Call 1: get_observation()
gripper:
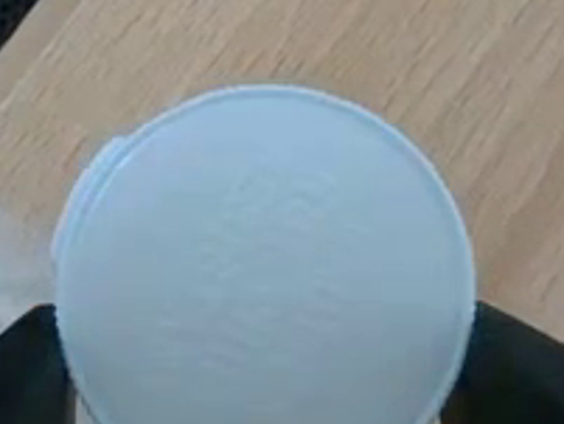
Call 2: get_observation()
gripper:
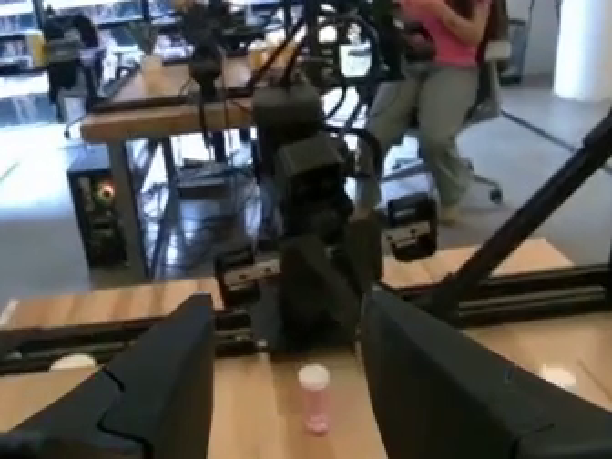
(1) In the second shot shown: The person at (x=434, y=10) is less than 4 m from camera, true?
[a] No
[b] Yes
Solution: b
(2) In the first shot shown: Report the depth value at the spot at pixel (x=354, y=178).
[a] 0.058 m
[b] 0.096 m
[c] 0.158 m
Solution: b
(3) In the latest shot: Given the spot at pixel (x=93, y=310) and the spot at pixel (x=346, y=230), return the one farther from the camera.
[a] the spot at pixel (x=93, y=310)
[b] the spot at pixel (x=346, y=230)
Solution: a
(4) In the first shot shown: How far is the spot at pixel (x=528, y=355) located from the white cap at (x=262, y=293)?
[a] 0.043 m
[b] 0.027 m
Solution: b
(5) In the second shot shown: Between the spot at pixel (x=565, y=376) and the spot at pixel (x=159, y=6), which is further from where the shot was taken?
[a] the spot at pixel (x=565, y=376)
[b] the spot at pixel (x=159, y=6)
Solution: b
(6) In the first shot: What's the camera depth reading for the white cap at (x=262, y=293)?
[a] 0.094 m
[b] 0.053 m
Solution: a
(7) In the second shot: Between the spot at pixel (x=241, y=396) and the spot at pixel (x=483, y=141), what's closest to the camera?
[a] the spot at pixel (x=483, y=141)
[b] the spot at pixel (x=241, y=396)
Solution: b
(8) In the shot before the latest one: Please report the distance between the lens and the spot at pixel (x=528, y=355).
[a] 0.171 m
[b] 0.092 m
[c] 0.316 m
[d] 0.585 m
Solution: b
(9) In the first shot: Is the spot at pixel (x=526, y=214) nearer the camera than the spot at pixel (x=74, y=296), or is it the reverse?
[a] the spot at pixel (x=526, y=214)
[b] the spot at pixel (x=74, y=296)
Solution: b
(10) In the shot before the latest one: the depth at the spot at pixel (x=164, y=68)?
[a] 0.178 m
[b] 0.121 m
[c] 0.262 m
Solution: a
